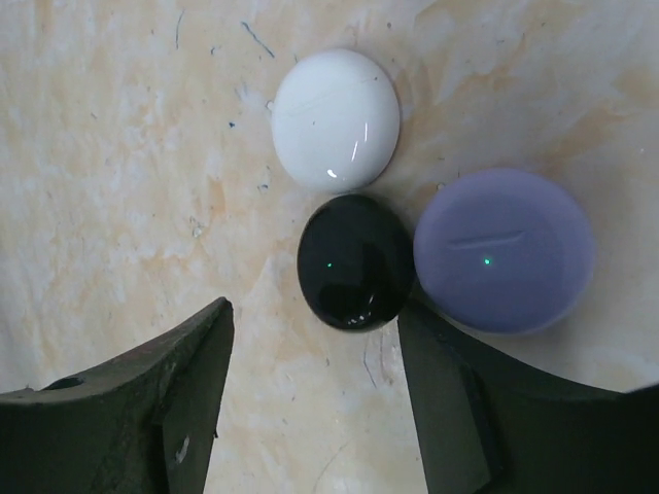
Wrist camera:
I need to know: is the spot at pixel <126, 147> nearer the camera than the spot at pixel <355, 50> is? (yes/no)
No

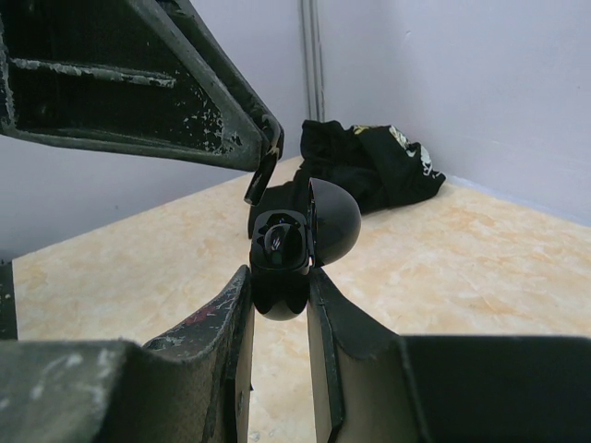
I need to know: is the spot at pixel <134, 112> nearer the camera than the spot at pixel <458, 39> is? (yes/no)
Yes

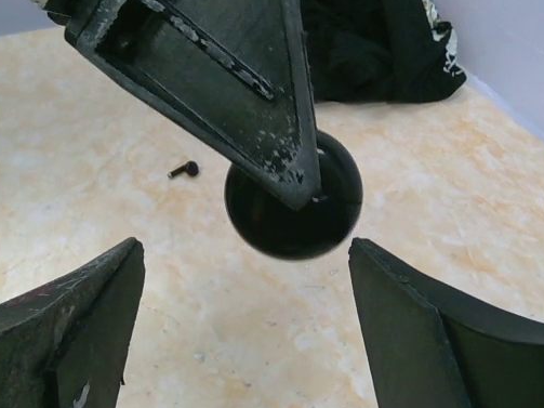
I need to know: is the spot at pixel <167, 206> nearer the camera than the spot at pixel <511, 44> is? (yes/no)
Yes

